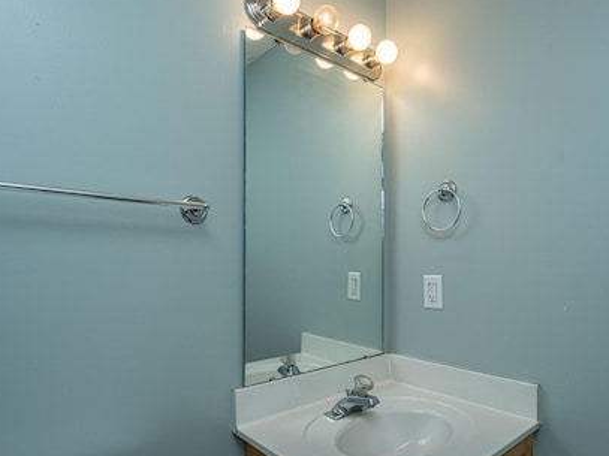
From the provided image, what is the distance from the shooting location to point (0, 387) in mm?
795

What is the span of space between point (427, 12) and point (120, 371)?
1.54 m

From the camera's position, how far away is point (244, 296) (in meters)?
1.14

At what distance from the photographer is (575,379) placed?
3.38 feet

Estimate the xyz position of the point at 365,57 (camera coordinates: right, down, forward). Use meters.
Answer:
(0.24, -0.64, 1.47)

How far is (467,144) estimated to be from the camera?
1295 millimetres

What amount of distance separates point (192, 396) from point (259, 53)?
101cm

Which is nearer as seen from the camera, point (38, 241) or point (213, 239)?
point (38, 241)

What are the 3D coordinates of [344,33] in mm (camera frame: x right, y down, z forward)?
(152, -706, 1427)

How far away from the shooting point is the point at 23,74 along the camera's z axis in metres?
0.86

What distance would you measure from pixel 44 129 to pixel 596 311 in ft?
4.67

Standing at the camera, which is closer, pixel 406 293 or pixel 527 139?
pixel 527 139

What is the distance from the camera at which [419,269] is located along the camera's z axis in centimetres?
142

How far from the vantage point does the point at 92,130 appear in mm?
934

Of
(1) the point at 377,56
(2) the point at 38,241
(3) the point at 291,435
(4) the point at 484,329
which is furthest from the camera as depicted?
(1) the point at 377,56

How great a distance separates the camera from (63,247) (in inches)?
34.9

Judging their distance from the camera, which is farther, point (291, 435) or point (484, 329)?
point (484, 329)

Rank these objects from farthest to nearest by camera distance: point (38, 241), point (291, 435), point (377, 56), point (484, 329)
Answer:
point (377, 56), point (484, 329), point (291, 435), point (38, 241)

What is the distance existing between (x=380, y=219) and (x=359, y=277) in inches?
9.8

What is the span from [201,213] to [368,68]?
0.88 meters

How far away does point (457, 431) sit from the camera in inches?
41.9

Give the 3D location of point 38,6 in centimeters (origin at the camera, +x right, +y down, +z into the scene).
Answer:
(-57, -48, 88)

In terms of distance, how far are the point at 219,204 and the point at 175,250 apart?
179 millimetres
